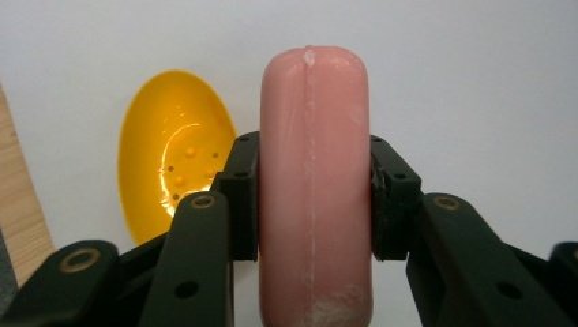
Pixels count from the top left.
### Find out if the yellow oval soap dish near column 175, row 153 is farther than 0.09 m from the camera
Write 1 for yes and 0 for no.
1

### Camera-to-pixel column 70, row 175 range? Answer in m.
0.222

### For pixel column 499, row 135 and pixel column 288, row 252, whose distance to the camera is larger?
pixel column 499, row 135

### what is distance of pixel column 539, row 134 to the camera
Answer in m.
0.249

### Quick one: depth of pixel column 461, row 37? Answer in m.
0.270

### how far away is pixel column 23, row 90 from the camera in this shot
Answer in m.
0.237

